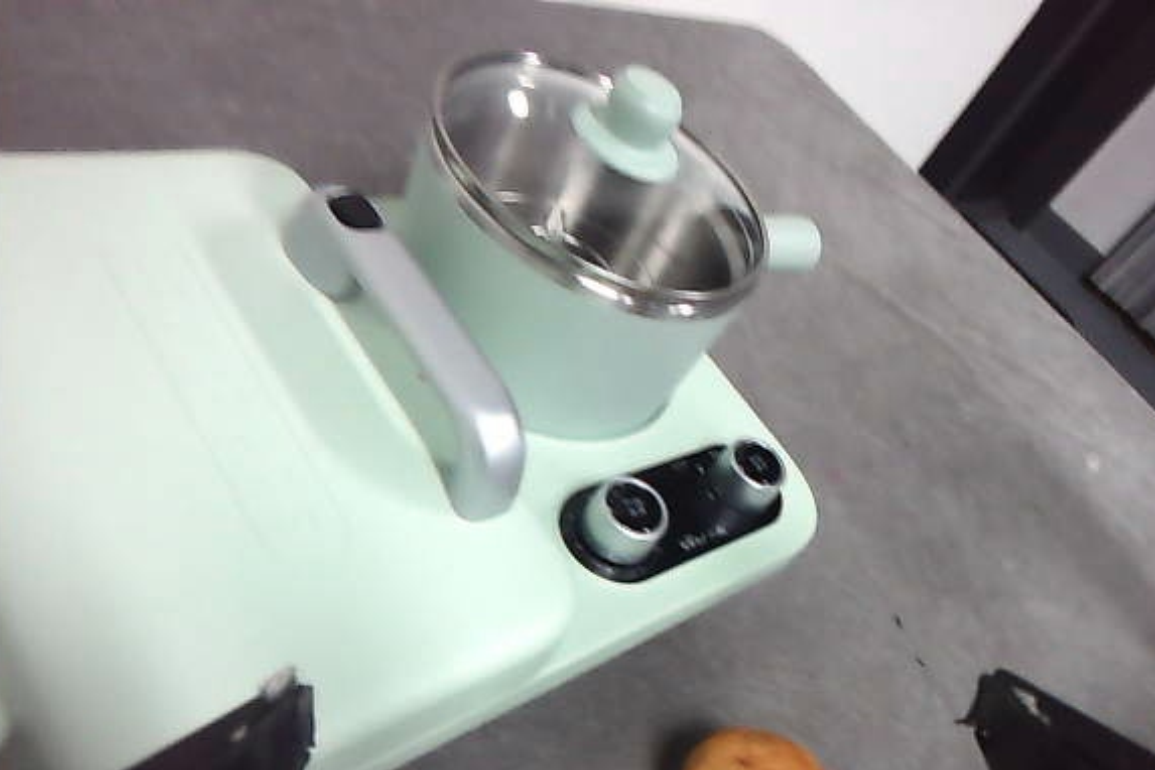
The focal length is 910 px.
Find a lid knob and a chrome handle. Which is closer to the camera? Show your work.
Lid knob: at (627, 130), depth ≈ 37.1 cm
Chrome handle: at (337, 240), depth ≈ 32.9 cm
Compare the depths: 32.9 < 37.1
Closer: chrome handle
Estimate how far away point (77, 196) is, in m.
0.333
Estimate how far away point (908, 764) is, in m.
0.466
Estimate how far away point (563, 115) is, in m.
0.432
